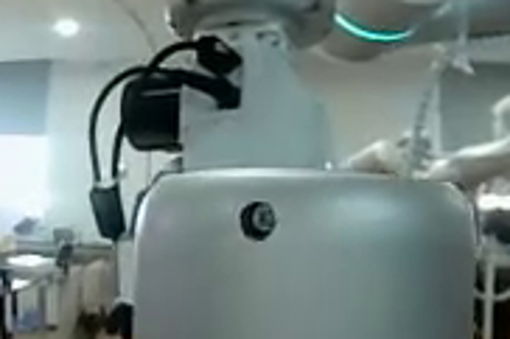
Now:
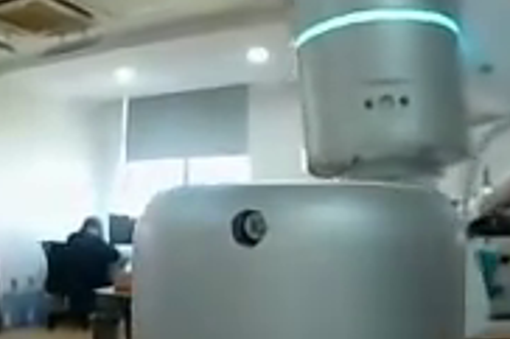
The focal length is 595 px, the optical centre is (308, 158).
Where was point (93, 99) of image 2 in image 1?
out of view
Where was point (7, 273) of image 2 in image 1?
out of view
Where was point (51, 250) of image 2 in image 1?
out of view
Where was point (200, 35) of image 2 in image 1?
out of view
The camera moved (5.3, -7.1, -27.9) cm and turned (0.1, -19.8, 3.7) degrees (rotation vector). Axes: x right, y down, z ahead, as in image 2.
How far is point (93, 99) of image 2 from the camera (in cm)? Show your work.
Same point in image 1: out of view, so can't triangulate
Depth: about 581.4 cm
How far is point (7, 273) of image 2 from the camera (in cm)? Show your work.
Same point in image 1: out of view, so can't triangulate
Depth: about 494.3 cm
